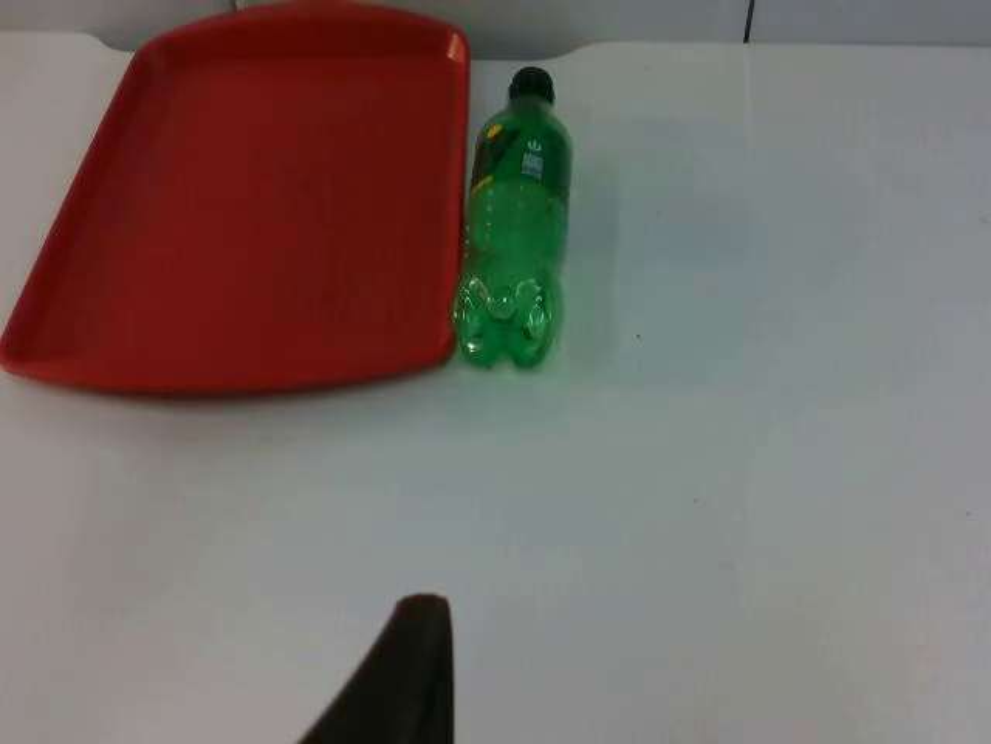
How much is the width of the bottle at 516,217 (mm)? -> approximately 58 mm
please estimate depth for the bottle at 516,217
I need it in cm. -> approximately 51.3 cm
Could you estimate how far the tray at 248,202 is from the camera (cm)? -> approximately 62.0 cm
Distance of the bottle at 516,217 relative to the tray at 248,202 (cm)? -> approximately 20.5 cm
